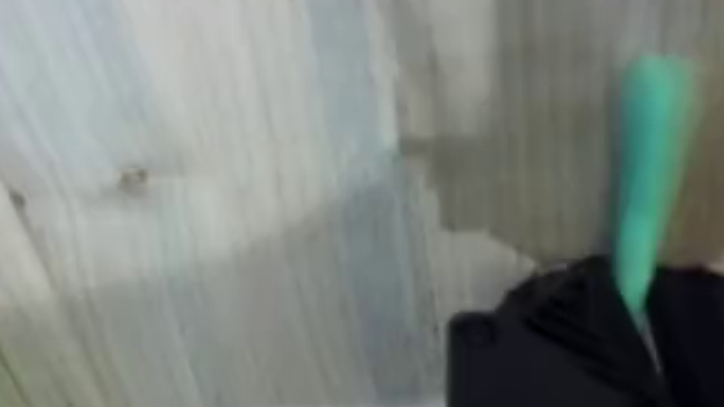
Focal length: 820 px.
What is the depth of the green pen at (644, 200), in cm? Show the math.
Physical size: about 1.5 cm
Edge pixels: (612, 196), (675, 205)
Size in pixels = sqrt((675 - 612)^2 + (205 - 196)^2) = 64 px
Depth = focal length * physical size / size in pixels = 820 * 1.5 / 64 = 19.2 cm
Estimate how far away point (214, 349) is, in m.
0.214
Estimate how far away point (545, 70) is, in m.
0.175
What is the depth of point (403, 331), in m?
0.215
